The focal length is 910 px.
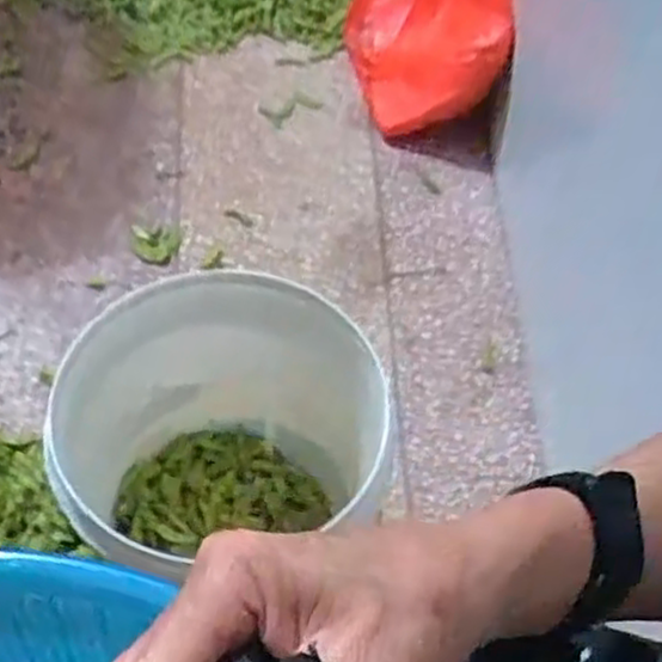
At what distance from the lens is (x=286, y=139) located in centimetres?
155.0

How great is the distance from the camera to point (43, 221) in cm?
136.2

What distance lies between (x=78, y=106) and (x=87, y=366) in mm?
737

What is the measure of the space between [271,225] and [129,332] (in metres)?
0.559

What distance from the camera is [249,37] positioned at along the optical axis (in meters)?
1.678

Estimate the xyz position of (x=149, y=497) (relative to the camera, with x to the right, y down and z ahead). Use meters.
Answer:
(-0.213, 0.195, 1.032)

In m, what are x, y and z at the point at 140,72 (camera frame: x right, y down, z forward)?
(-0.323, -0.422, 1.590)

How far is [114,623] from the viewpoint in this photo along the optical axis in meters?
0.372

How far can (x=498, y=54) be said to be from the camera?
1496 millimetres

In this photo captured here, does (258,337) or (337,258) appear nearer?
(258,337)

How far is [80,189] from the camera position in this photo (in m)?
1.410

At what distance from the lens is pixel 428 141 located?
5.544 ft

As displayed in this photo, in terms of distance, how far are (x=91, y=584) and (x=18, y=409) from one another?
0.911 m

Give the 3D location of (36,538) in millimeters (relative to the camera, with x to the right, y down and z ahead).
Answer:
(-354, 247, 1043)

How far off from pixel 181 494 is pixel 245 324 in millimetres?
249

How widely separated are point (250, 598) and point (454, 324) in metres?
1.142

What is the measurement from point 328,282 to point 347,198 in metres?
0.184

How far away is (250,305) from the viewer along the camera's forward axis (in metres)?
0.923

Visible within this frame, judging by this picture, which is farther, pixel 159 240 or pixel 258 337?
pixel 159 240

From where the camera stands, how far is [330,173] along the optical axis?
1527 mm
